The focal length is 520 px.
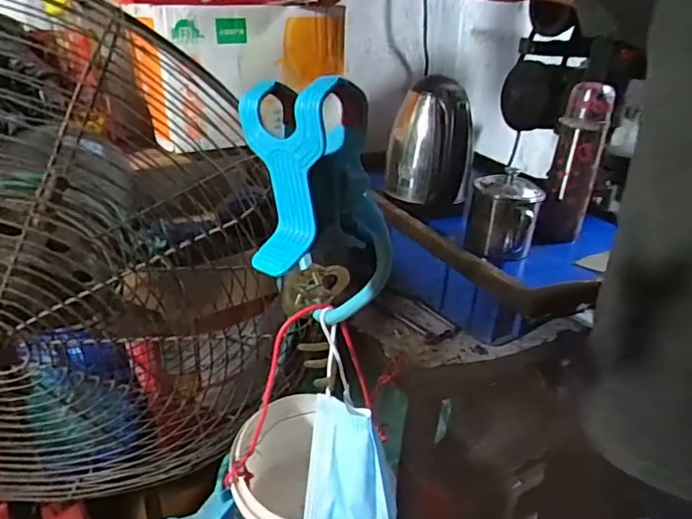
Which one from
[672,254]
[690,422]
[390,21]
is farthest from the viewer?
[390,21]

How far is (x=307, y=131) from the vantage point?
0.21m

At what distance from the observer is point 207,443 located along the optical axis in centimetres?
56.9

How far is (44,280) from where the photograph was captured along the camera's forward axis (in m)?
0.47

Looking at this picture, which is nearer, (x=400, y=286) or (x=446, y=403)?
(x=400, y=286)

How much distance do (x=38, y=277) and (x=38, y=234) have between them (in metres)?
0.04

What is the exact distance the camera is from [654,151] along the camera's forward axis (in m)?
0.51

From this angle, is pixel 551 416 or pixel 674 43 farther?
pixel 551 416

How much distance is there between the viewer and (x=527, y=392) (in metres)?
1.25

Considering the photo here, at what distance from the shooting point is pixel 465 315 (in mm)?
885

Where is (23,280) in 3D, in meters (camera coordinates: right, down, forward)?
(-0.283, 0.018, 0.457)

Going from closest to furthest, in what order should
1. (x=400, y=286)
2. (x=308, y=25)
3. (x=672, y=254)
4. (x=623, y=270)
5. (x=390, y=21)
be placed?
(x=672, y=254)
(x=623, y=270)
(x=308, y=25)
(x=400, y=286)
(x=390, y=21)

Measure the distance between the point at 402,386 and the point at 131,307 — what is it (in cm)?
44.6

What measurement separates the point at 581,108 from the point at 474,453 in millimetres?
996

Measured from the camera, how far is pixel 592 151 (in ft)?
2.60

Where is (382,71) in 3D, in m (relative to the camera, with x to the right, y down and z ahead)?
(0.084, -0.436, 1.209)

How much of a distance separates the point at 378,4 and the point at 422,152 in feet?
1.46

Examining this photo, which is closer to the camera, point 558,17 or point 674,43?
point 674,43

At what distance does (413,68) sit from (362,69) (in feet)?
0.45

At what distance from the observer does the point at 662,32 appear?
23.12 inches

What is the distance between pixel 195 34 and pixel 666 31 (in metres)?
0.58

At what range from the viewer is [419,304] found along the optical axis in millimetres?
913

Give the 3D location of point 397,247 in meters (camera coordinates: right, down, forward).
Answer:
(0.097, -0.023, 0.987)
